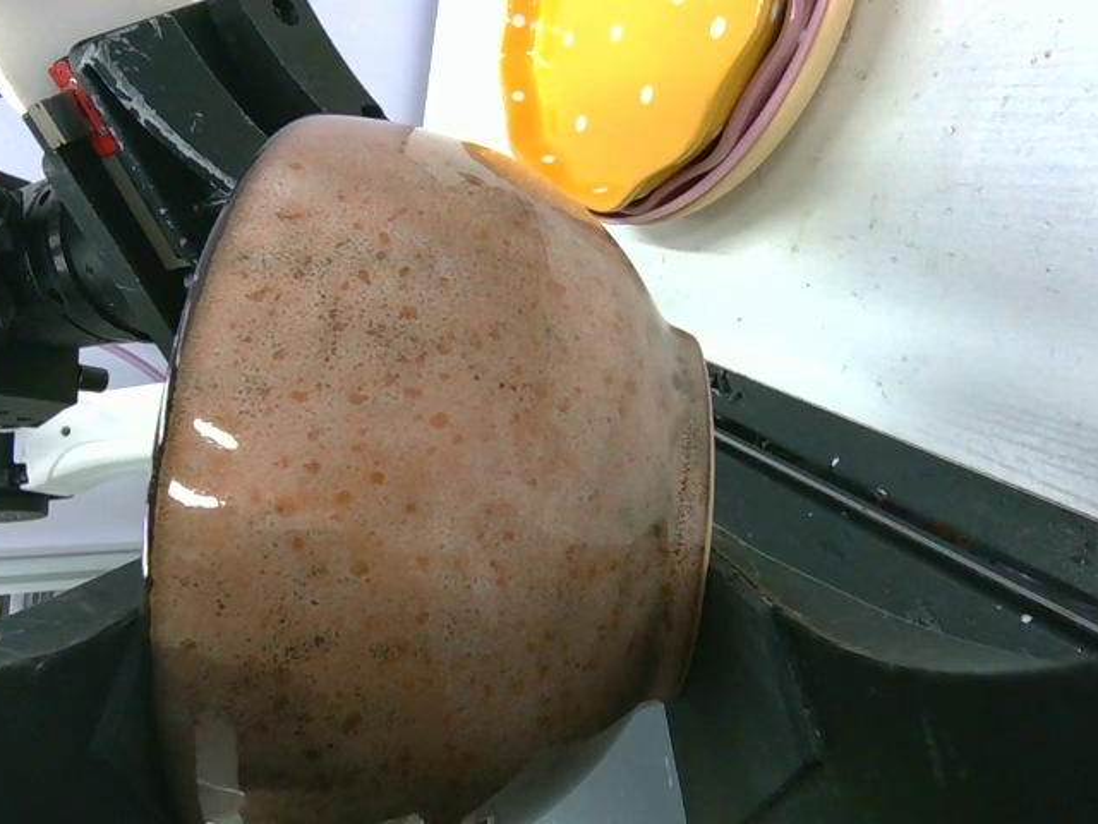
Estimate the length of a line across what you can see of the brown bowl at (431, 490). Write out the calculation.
Actual span ≈ 7.2 cm
Edge pixels: (158, 460), (709, 504)
Span in pixels = √((709 − 158)² + (504 − 460)²) = 553 px
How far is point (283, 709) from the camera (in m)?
0.08
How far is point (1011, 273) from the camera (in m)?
0.23
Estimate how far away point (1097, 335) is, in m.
0.21
